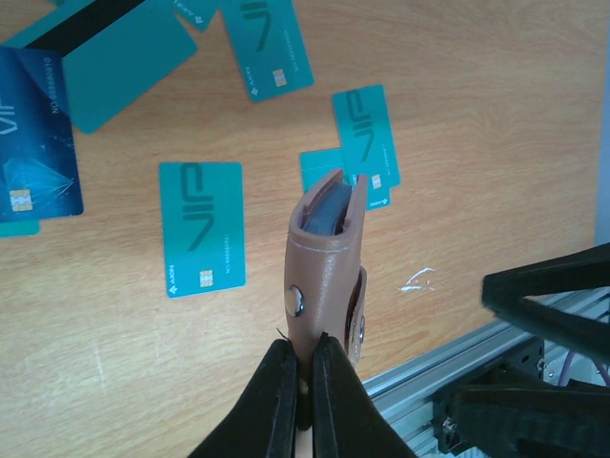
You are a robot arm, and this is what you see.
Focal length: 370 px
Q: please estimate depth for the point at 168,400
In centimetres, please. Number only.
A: 24.3
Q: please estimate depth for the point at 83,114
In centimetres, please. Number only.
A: 20.1
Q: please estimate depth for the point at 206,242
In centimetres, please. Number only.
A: 24.4
